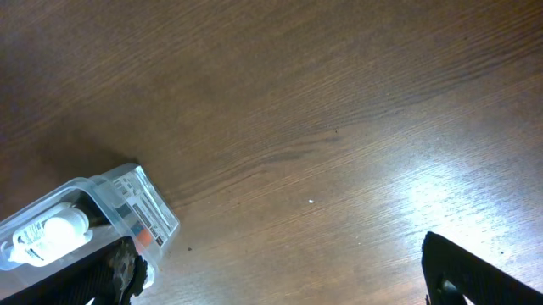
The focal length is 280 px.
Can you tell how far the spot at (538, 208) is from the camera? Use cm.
Roughly 32 cm from the viewpoint.
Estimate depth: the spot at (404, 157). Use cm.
It's roughly 32 cm from the lens.
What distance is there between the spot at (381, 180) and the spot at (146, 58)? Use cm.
Somewhere around 31 cm.
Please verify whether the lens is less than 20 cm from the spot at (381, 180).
no
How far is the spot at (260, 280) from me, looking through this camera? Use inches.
Roughly 15 in from the viewpoint.
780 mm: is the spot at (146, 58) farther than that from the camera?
no
